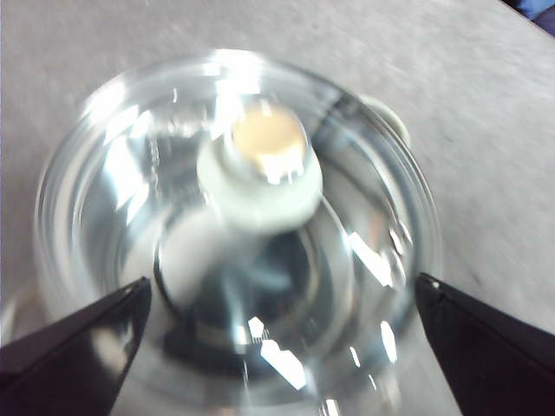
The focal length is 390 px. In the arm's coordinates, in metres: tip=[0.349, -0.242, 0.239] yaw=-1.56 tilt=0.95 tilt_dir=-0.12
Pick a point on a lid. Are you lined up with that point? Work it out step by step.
Lid: at (226, 177)
Going straight down, the gripper lands at: (236, 393)
Offset right in the picture ≈ -0.023 m
Offset up in the picture ≈ 0.074 m
Picture right, in the arm's axes = (cos(yaw), sin(yaw)) = (cos(-1.56), sin(-1.56)) = (0.011, -1.000)
Picture up, in the arm's axes = (-sin(yaw), cos(yaw)) = (1.000, 0.011)
Move = offset right · picture right + offset up · picture up = -0.023 · (0.011, -1.000) + 0.074 · (1.000, 0.011) = (0.074, 0.024) m
Goal = tip + move = (0.349, -0.242) + (0.074, 0.024) = (0.423, -0.218) m
Length of the move = √(0.074² + 0.024²) = 0.078 m
Lined up (within 0.02 m)? 0.078 ≥ 0.02, so no
